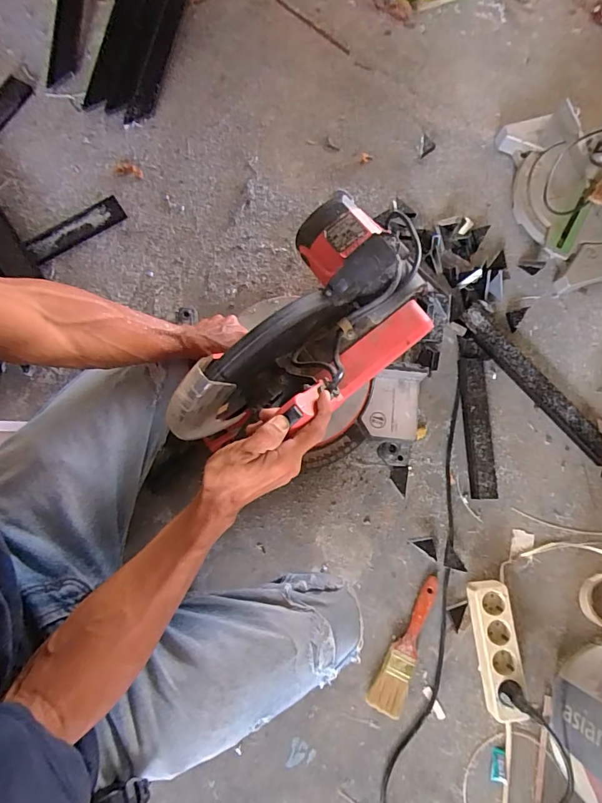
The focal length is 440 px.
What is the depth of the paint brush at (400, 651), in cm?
73.9
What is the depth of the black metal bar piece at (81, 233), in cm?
86.1
